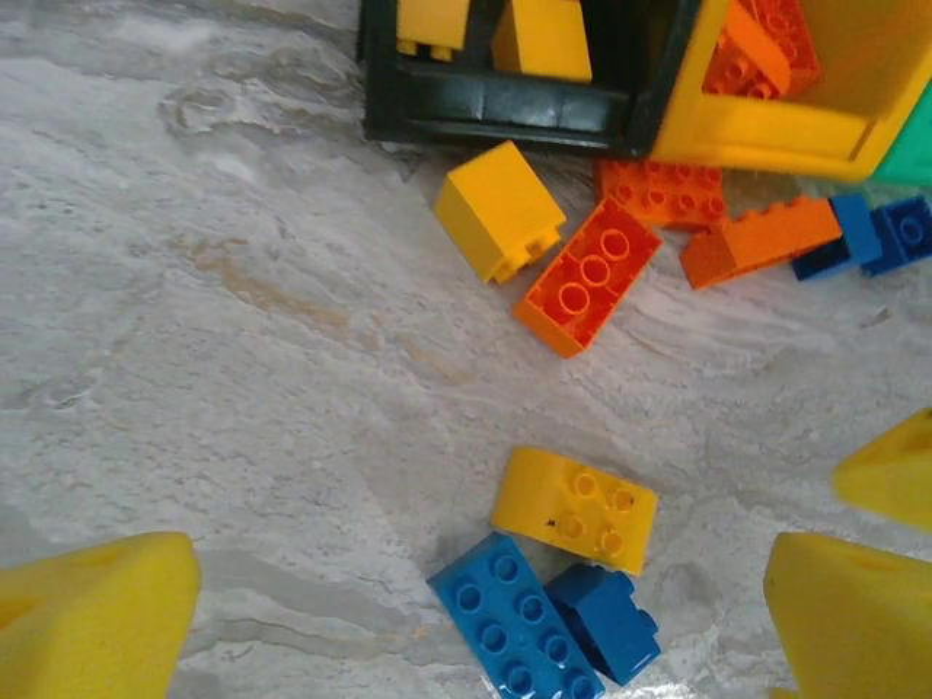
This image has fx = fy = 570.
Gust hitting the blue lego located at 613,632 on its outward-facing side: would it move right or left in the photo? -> Left.
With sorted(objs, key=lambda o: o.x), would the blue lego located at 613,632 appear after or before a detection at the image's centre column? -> After.
